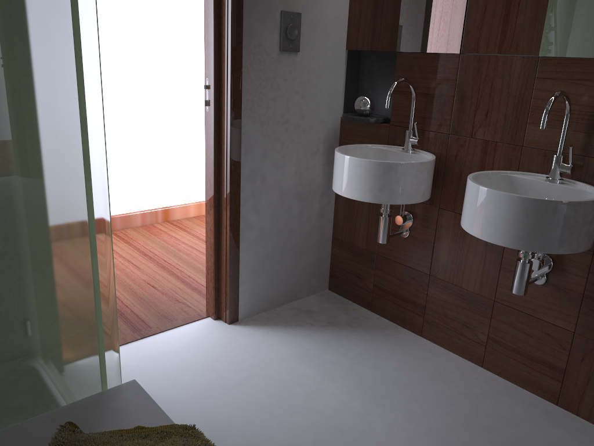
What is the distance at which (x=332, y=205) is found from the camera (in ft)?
8.89

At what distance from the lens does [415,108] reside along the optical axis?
7.17 ft

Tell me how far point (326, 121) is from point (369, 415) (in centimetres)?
137

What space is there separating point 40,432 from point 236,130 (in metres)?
1.42

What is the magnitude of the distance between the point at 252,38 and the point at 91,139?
1236 millimetres

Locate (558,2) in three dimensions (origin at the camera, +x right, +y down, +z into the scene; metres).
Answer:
(0.88, -0.74, 1.73)

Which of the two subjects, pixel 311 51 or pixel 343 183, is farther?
pixel 311 51

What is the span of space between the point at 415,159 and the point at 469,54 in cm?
46

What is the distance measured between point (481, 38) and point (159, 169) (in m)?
2.48

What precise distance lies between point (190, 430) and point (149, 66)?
295 centimetres

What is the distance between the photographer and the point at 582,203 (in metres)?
1.51

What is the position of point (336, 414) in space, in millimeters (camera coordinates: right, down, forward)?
(145, 695, 1872)

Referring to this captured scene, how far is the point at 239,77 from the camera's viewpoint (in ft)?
6.99

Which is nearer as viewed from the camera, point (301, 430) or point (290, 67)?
point (301, 430)

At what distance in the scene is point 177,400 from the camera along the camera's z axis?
1.90 metres

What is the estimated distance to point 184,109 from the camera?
12.3ft

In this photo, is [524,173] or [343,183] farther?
[343,183]

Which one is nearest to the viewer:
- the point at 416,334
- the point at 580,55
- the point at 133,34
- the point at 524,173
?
the point at 580,55

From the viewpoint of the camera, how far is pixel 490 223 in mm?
1612

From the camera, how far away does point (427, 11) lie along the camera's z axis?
211 cm

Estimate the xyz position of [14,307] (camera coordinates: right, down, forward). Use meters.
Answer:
(-0.58, 0.17, 1.05)

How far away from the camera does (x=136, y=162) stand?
3.61 metres

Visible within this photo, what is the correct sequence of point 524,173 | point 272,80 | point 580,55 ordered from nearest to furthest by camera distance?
point 580,55 < point 524,173 < point 272,80
